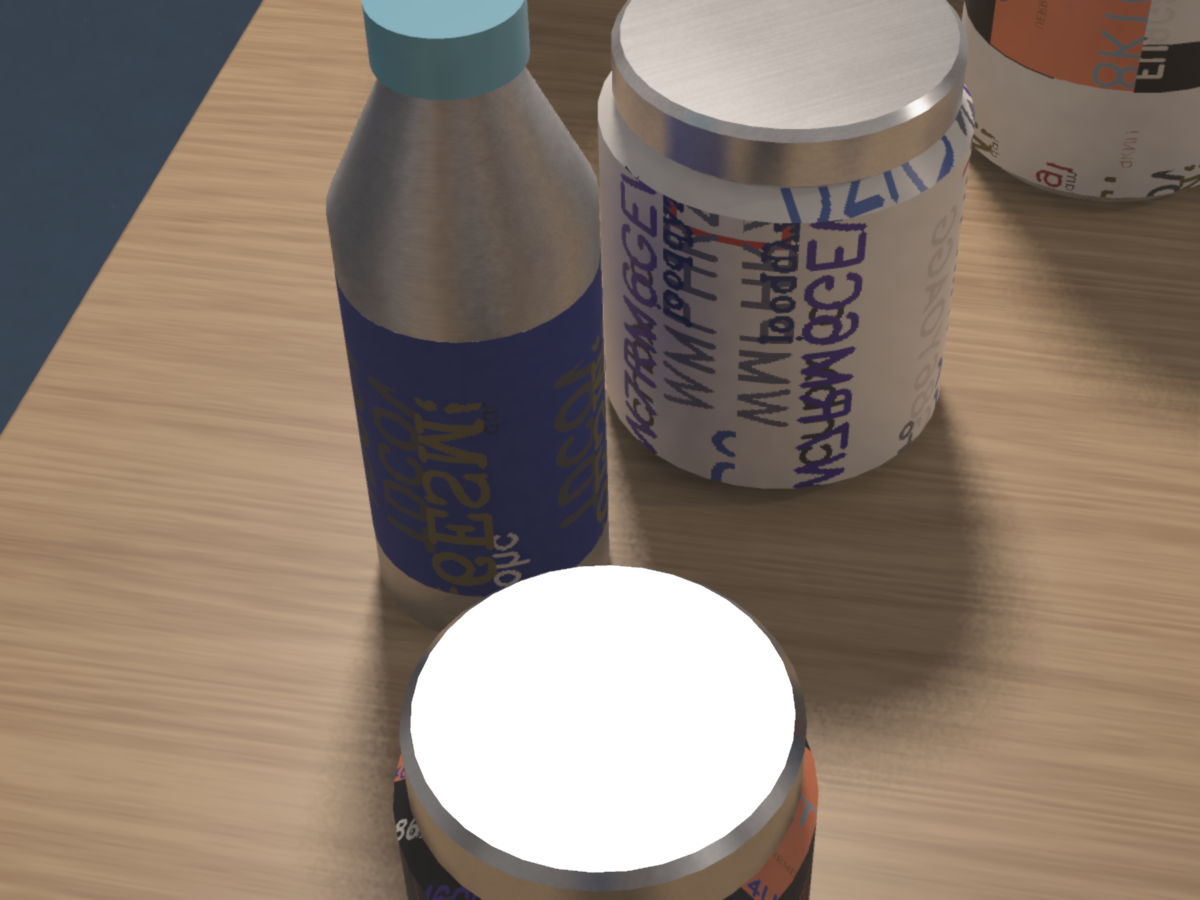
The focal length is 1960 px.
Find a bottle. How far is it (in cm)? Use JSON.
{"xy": [470, 310], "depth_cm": 37.4}
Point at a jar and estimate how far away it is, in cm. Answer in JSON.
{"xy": [781, 229], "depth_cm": 41.1}
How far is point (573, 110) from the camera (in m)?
0.589
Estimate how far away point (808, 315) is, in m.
0.427
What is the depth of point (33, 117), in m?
2.062
